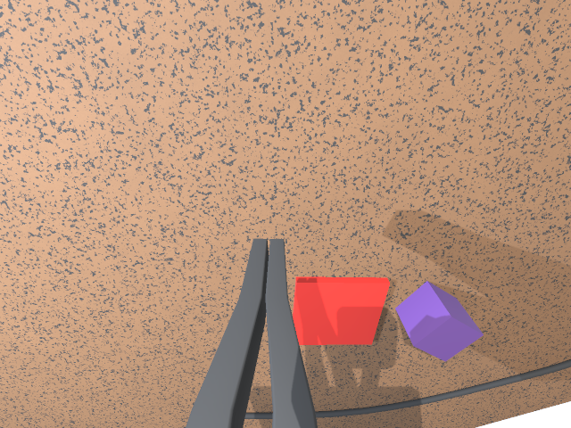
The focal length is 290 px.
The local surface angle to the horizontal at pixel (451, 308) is 90 degrees.
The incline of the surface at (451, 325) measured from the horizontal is 0 degrees.
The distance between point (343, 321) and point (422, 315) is 0.06 m.
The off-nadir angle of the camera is 29 degrees.
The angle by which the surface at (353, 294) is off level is 0 degrees.
